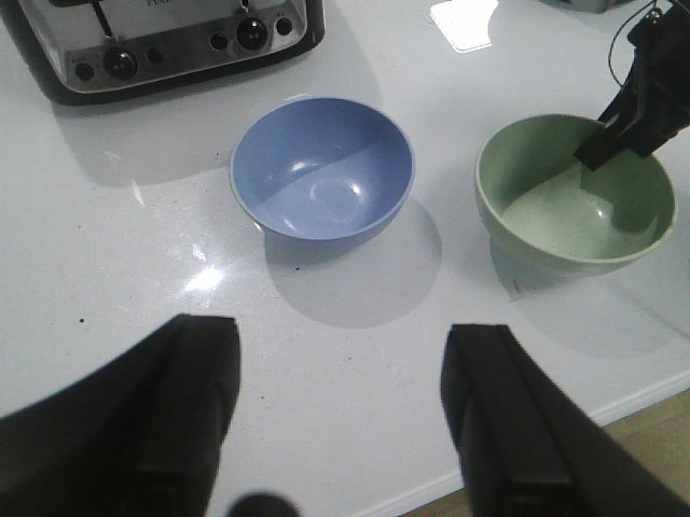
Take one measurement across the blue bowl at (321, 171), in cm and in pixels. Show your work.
True size ≈ 13.2 cm
Edge pixels: (230, 168), (413, 168)
Apparent size = 413 − 230 = 183 px
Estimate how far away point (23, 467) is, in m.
0.064
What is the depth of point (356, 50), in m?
0.532
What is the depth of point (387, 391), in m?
0.348
